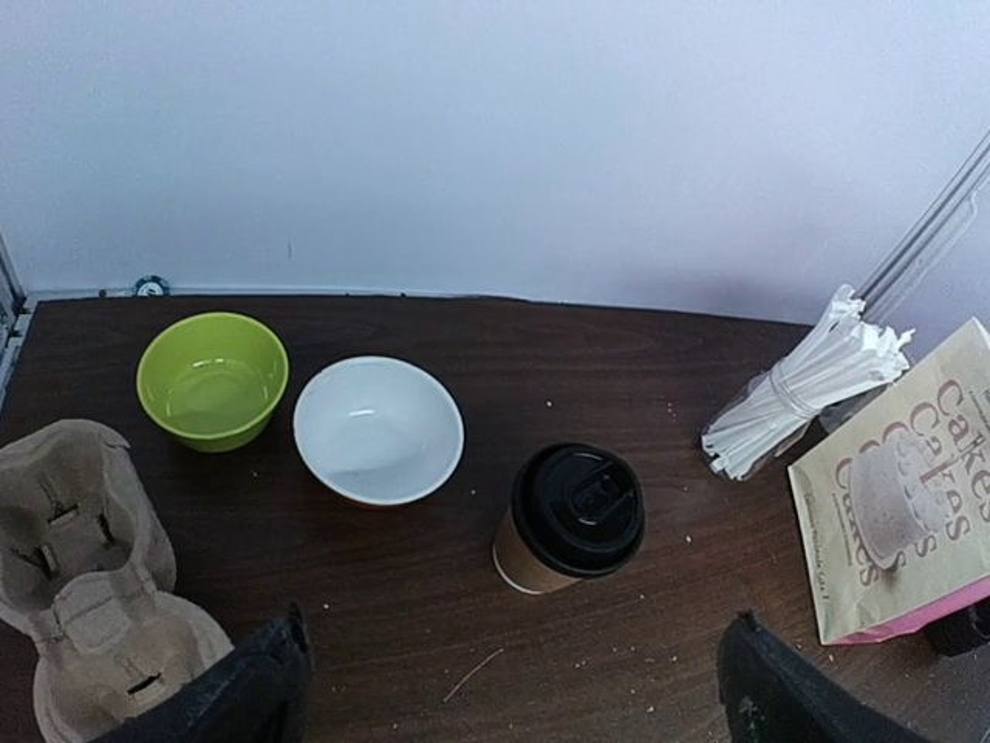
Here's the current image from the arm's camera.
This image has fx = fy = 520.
To align with the gripper, the takeout coffee must be shifted in the image frame to the left.
direction to move the green bowl @ column 214, row 370 to reach the takeout coffee, left or right: right
To line up with the gripper, the white bowl @ column 379, row 429 must be moved to the right in this image.
Vertical direction in the photo, the takeout coffee to the green bowl @ column 214, row 370: up.
